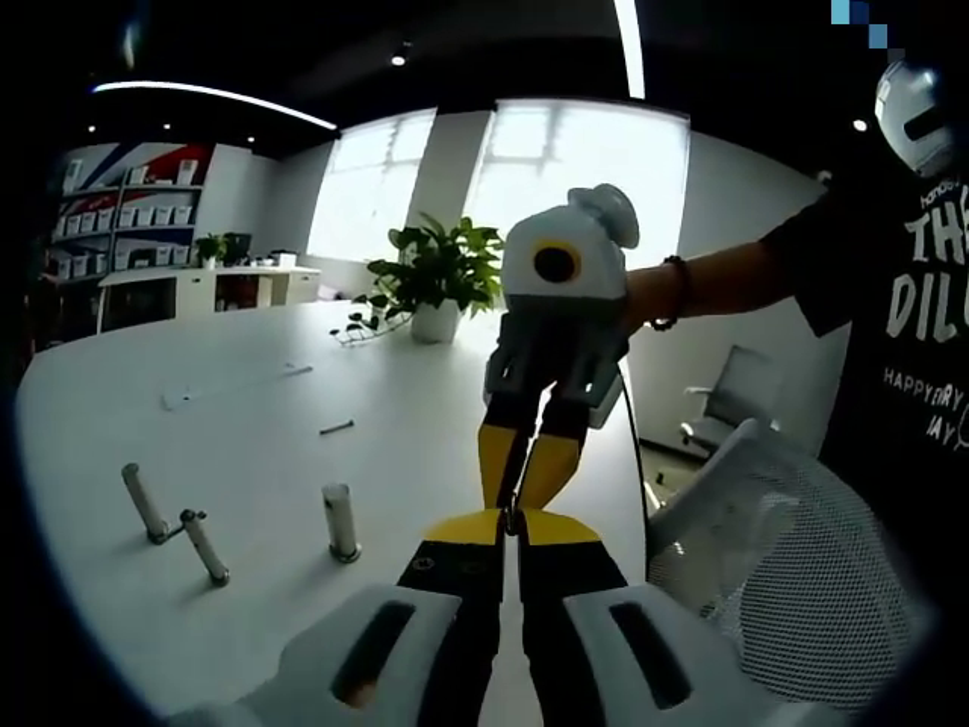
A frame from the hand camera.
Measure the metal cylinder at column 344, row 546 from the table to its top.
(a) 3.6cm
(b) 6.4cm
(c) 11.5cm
(b)
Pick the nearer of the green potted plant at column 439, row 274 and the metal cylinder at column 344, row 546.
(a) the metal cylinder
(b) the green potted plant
(a)
